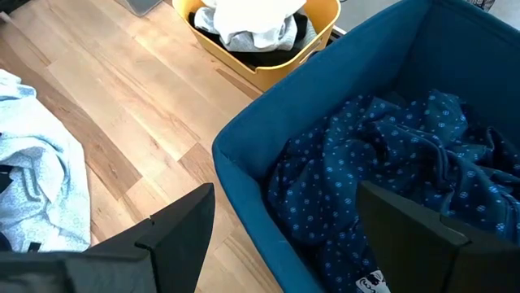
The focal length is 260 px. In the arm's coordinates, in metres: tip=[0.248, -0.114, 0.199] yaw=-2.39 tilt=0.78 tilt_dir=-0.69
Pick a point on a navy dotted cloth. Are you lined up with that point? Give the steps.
Navy dotted cloth: at (390, 163)
Where the gripper would land if lowered vertically: (298, 230)
Offset right in the picture ≈ 0.080 m
Offset up in the picture ≈ 0.050 m
Picture right, in the arm's axes = (cos(yaw), sin(yaw)) = (cos(-2.39), sin(-2.39)) = (-0.731, -0.683)
Picture up, in the arm's axes = (-sin(yaw), cos(yaw)) = (0.683, -0.731)
Move = offset right * picture right + offset up * picture up = 0.080 * (-0.731, -0.683) + 0.050 * (0.683, -0.731) = (-0.024, -0.091) m
New position = tip + move = (0.248, -0.114) + (-0.024, -0.091) = (0.224, -0.205) m
Distance to move = sqrt((-0.024)^2 + (-0.091)^2) = 0.094 m
Lined up (within 0.02 m)? 0.094 >= 0.02, so no
